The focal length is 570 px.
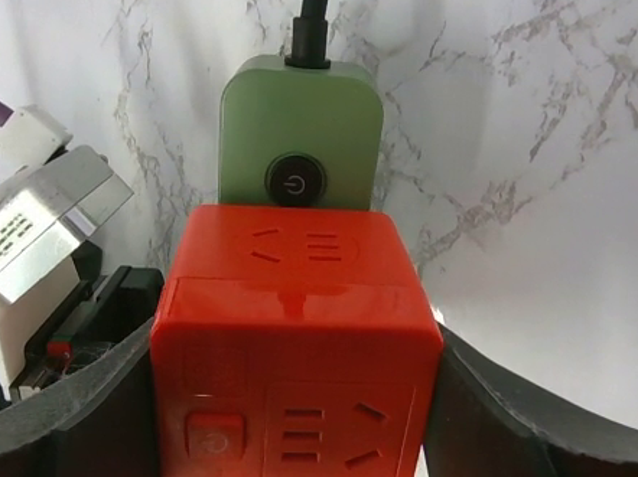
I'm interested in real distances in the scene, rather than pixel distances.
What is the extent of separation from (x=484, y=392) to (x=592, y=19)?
126mm

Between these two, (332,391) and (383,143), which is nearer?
(332,391)

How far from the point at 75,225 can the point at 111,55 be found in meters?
0.138

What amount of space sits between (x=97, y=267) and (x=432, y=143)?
195 mm

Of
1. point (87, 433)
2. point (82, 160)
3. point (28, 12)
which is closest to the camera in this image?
point (87, 433)

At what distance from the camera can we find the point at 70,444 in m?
0.077

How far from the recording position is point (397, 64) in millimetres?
197

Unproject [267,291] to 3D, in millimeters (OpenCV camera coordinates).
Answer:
(-11, 11, 119)

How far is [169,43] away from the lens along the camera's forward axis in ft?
0.812

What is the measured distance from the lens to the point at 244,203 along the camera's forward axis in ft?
0.521

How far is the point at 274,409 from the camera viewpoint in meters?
0.116

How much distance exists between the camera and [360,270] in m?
0.129

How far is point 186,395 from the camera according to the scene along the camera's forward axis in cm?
11.4

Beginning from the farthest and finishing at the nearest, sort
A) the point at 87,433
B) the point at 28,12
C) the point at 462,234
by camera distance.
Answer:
the point at 28,12 → the point at 462,234 → the point at 87,433

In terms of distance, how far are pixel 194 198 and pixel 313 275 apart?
0.484 feet

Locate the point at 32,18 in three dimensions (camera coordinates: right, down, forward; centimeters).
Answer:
(-15.0, -11.5, 29.0)

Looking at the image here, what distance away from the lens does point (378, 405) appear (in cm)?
11.8

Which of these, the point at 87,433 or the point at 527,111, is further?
the point at 527,111

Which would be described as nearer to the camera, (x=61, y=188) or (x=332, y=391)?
(x=332, y=391)

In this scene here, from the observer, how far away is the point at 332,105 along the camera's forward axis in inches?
5.82

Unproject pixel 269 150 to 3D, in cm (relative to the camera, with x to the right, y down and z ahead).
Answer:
(-1.3, -2.4, 15.2)

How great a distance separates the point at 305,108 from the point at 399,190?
0.070 m

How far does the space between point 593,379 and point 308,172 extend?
0.386 ft
